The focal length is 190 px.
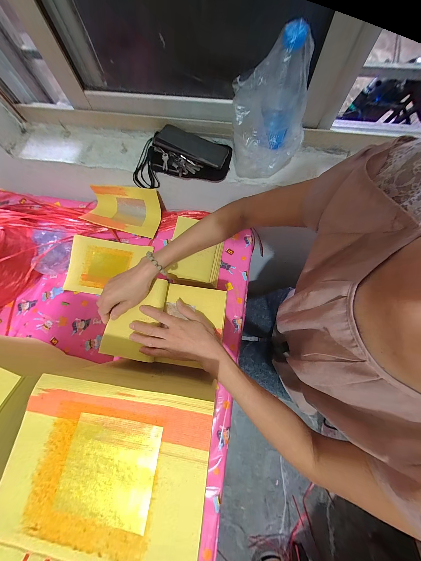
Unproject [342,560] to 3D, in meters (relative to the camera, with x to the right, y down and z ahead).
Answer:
(0.606, 1.283, 0.852)

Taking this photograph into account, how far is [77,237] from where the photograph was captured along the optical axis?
0.544m

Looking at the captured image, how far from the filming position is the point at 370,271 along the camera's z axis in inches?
8.46

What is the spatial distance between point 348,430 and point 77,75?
83.9 centimetres

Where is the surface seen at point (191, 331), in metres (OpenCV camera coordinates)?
(-0.034, 0.093, 0.339)

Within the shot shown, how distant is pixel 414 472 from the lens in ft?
0.540

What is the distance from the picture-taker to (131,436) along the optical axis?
0.723 feet

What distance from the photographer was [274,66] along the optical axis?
0.913 ft

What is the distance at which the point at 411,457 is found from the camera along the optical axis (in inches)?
6.68

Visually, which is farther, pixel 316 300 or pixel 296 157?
pixel 296 157

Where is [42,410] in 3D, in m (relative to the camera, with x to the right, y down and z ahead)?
(-0.209, 0.162, 0.232)

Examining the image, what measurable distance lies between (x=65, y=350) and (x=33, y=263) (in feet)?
0.819

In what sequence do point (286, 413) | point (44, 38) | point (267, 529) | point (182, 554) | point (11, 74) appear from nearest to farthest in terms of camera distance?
point (182, 554) → point (286, 413) → point (44, 38) → point (11, 74) → point (267, 529)

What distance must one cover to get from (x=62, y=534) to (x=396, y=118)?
217.2 cm

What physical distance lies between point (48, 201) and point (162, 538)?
0.855 m

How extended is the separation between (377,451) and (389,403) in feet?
0.164

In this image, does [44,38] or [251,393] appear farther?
[44,38]

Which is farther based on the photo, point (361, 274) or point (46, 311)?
point (46, 311)

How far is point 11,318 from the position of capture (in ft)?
1.689

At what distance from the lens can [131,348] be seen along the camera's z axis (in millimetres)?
355

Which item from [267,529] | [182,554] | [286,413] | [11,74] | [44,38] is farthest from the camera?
[267,529]

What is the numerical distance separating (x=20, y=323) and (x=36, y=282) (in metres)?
0.117

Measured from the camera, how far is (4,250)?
1.514 feet
